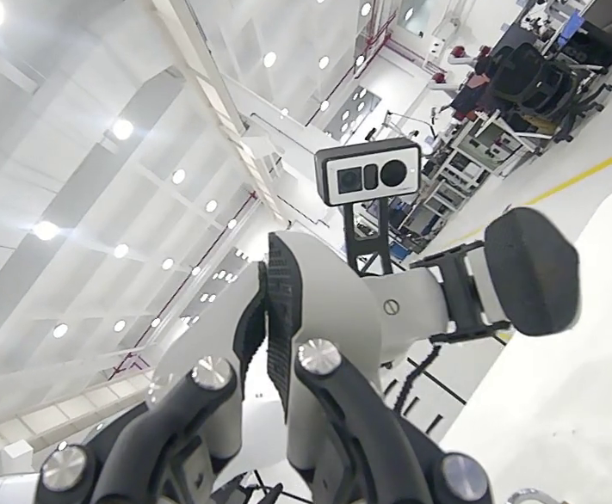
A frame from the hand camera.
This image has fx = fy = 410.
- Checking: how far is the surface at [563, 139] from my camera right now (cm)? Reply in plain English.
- The camera sees the surface at [563, 139] at a depth of 445.7 cm.
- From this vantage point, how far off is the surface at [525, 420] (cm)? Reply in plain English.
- The estimated depth of the surface at [525, 420] from the camera is 46.3 cm.
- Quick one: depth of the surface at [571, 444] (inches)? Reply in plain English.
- The distance from the camera to the surface at [571, 444] is 14.8 in.
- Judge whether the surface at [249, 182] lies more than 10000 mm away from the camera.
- no
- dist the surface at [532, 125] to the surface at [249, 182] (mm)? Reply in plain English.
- The straight-line distance between the surface at [532, 125] and the surface at [249, 182] is 3865 mm.
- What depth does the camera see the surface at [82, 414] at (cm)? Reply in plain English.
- The distance between the lens and the surface at [82, 414] is 559.1 cm.
